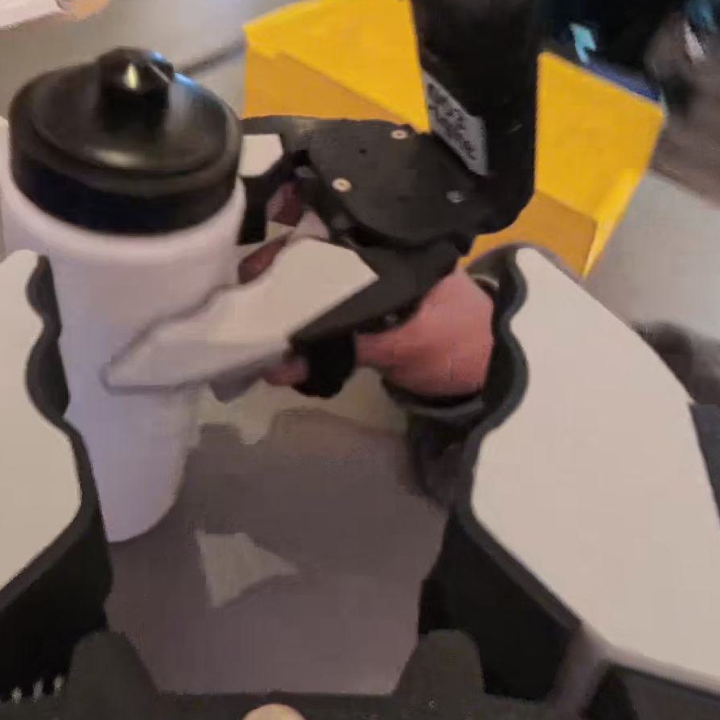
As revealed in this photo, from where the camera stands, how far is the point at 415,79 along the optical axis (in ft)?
2.015

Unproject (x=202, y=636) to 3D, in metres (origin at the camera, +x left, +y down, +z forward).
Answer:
(0.070, 0.118, 0.289)

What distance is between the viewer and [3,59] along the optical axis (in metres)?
0.511

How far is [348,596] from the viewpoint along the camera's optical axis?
32.1 cm

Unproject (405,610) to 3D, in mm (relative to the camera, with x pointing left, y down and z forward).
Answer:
(-19, 116, 326)

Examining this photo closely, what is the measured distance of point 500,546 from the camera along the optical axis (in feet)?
0.238

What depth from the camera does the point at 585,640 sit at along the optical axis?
66 mm

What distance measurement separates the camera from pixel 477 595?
7.6cm

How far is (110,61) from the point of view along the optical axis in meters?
0.153

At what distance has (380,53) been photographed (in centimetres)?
61.4

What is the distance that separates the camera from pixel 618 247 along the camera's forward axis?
23.22 inches
